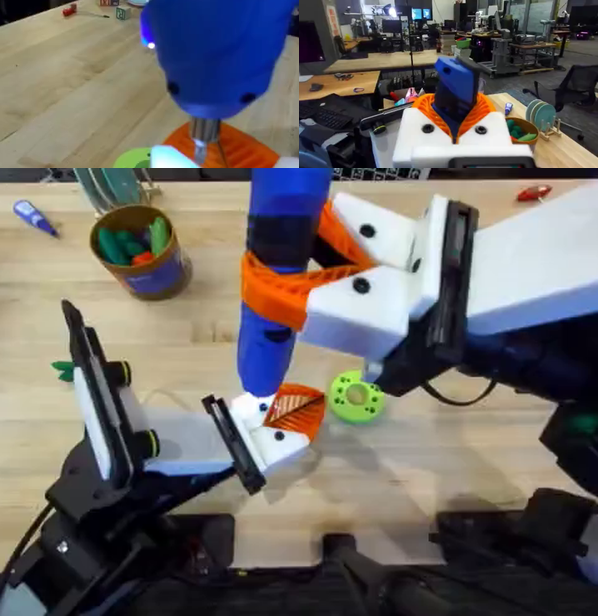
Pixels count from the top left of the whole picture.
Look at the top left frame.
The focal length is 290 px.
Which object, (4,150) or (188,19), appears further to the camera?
(4,150)

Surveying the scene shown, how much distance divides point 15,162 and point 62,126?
0.088m

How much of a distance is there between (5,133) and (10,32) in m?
0.369

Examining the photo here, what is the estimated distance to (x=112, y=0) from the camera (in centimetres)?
92.1

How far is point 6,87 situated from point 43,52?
0.145 metres

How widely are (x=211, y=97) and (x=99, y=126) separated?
0.361 metres

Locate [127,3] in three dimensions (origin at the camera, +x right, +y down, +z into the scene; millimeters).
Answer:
(-71, -252, 956)

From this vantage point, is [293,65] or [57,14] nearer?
[293,65]

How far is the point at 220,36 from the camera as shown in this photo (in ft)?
0.269

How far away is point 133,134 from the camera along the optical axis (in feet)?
1.417

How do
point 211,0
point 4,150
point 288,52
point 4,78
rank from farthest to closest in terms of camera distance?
point 288,52, point 4,78, point 4,150, point 211,0

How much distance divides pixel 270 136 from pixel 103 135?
0.263 m

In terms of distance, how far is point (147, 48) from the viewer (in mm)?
695

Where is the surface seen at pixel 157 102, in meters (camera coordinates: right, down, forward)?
(0.015, 0.032, 0.511)

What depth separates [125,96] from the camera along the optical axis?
0.514 m

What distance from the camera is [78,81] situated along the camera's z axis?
1.761 ft

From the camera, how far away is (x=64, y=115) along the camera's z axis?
0.449 meters

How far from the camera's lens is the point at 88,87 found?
0.525 metres

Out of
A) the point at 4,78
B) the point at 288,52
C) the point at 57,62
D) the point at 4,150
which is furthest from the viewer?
the point at 288,52

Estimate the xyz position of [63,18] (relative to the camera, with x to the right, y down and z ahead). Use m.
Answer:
(-0.231, -0.173, 0.797)

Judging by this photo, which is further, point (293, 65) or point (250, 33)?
point (293, 65)

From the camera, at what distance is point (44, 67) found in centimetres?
56.9
